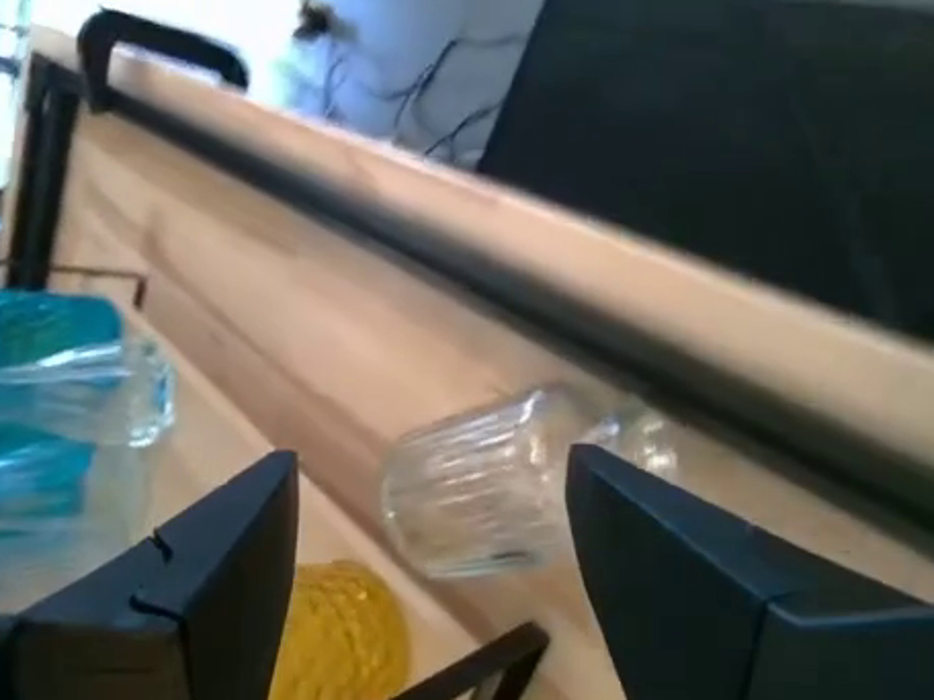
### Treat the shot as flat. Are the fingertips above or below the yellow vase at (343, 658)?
The fingertips appear above the yellow vase at (343, 658) in the shot.

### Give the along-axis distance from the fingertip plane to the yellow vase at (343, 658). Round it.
It's 10 centimetres.

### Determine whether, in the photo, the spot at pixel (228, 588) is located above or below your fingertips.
The spot at pixel (228, 588) appears below the fingertips in the photo.

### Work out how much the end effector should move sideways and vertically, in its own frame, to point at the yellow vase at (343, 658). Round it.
It's 2 centimetres left and 14 centimetres down.

